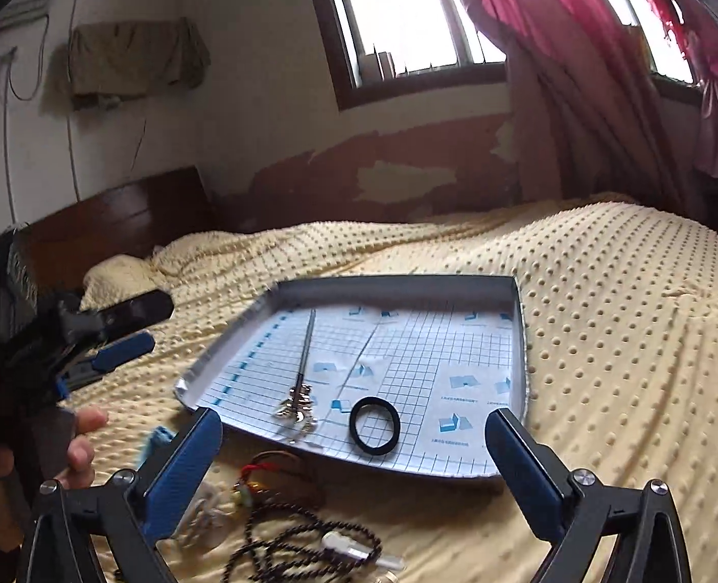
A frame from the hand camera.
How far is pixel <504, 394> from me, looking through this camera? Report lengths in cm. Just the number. 24.1
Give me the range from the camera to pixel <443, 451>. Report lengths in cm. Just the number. 21.1
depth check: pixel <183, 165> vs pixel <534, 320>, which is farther pixel <183, 165>
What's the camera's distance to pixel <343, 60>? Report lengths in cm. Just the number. 97.5
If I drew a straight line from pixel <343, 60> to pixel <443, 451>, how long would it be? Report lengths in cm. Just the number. 127.9
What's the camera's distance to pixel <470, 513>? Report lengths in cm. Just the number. 15.6
